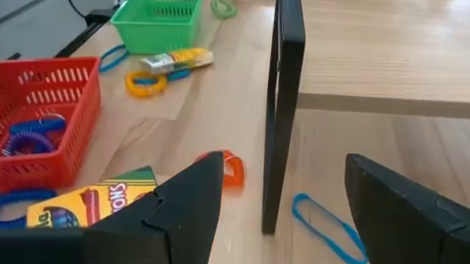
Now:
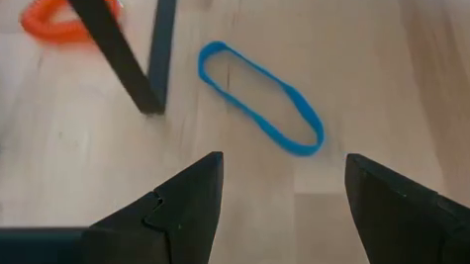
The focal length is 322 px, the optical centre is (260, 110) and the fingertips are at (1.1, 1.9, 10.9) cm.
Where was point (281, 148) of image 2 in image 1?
[344, 261]
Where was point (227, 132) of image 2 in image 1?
[311, 250]
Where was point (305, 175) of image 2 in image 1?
out of view
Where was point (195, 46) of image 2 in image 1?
[288, 195]
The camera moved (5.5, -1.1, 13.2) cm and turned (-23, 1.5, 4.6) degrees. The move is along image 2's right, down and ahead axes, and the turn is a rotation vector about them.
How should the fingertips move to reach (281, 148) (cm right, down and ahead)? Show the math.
Same point in image 1: (344, 261)
Lens distortion: small
Corrected for the turn = (344, 261) rotated by (23, -1.5, -4.6) degrees = (334, 116)
Parallax in x = 334 - 281 = 53 px
Pixels from centre = 334 - 260 = 74 px
Depth = (focal length * move right - pixels from centre * move ahead) / parallax = (322 * 5.5 - 74 * 13.2) / 53 = (1771 - 976.8) / 53 = 794.2 / 53 = 15.0 cm
Right of the camera = (x - centre x) * depth / focal length = (281 - 260) * 15.0 / 322 = 1.0 cm
Down from the camera = (y - centre y) * depth / focal length = (148 - 110) * 15.0 / 322 = 1.8 cm
From the fingertips = (right, down, depth) - fingertips = (1.0, 1.8, 15.0) - (1.1, 1.9, 10.9) = (-0.1, -0.1, 4.1) cm
Between the fingers? no
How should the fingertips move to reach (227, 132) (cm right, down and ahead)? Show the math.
Same point in image 1: (311, 250)
Lens distortion: small
Corrected for the turn = (311, 250) rotated by (23, -1.5, -4.6) degrees = (304, 109)
Parallax in x = 304 - 227 = 77 px
Pixels from centre = 304 - 260 = 44 px
Depth = (focal length * move right - pixels from centre * move ahead) / parallax = (322 * 5.5 - 44 * 13.2) / 77 = (1771 - 580.8) / 77 = 1190.2 / 77 = 15.5 cm
Right of the camera = (x - centre x) * depth / focal length = (227 - 260) * 15.5 / 322 = -1.6 cm
Down from the camera = (y - centre y) * depth / focal length = (132 - 110) * 15.5 / 322 = 1.1 cm
From the fingertips = (right, down, depth) - fingertips = (-1.6, 1.1, 15.5) - (1.1, 1.9, 10.9) = (-2.7, -0.8, 4.6) cm
Between the fingers? no
